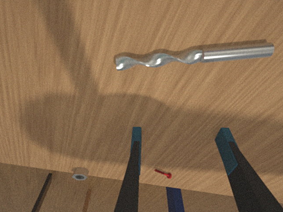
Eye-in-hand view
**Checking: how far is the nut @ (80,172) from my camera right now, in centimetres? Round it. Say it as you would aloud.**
nineteen centimetres

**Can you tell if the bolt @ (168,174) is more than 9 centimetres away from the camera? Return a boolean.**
true

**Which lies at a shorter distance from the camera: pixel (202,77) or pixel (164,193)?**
pixel (202,77)

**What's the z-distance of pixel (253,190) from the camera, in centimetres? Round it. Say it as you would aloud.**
ten centimetres

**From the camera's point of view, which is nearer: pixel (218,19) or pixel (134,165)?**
pixel (218,19)

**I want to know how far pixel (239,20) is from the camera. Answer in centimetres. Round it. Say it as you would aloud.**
nine centimetres

